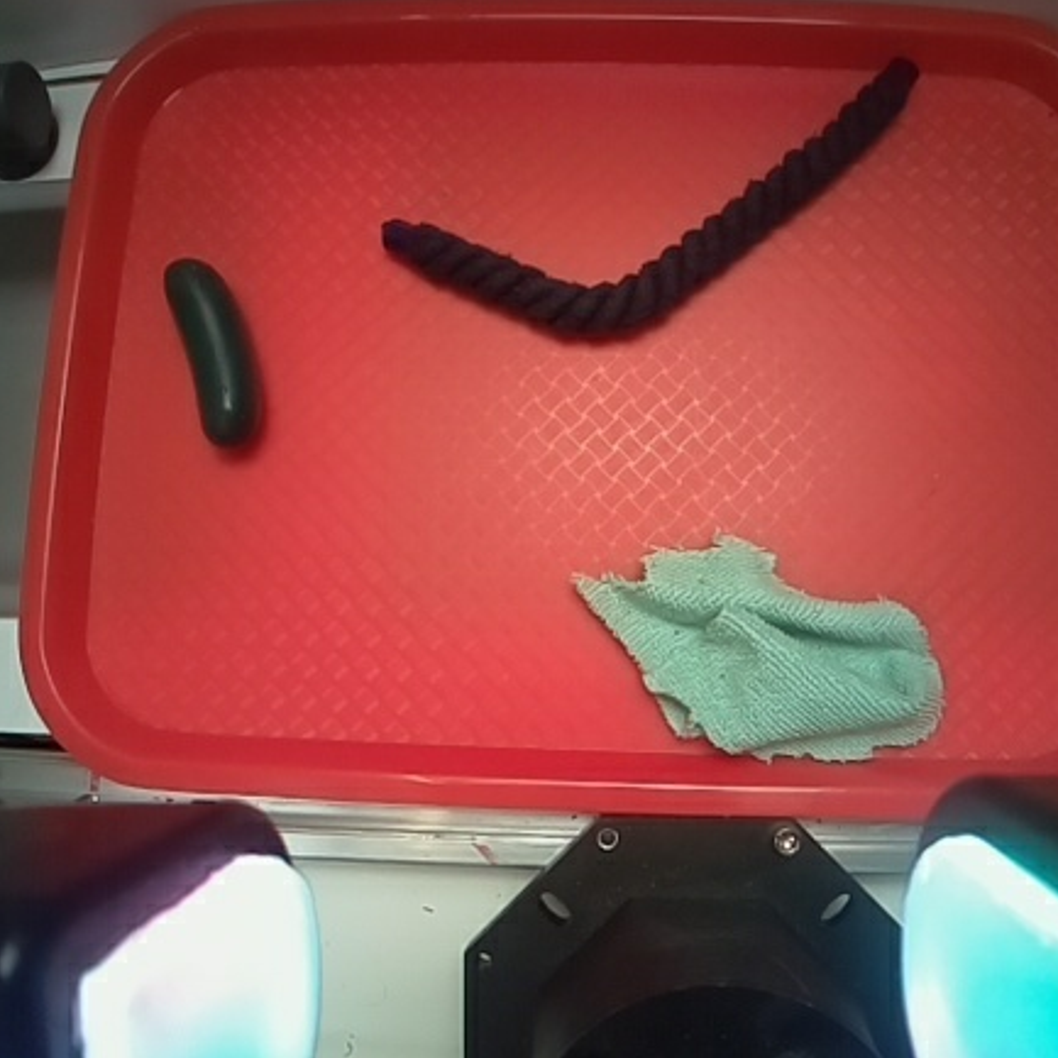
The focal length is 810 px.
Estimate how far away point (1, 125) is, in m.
0.28
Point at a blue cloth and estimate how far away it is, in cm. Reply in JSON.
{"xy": [761, 653], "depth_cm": 25.9}
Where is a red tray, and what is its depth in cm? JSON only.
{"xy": [616, 40], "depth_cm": 29.0}
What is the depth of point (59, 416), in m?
0.28
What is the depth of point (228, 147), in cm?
29.7
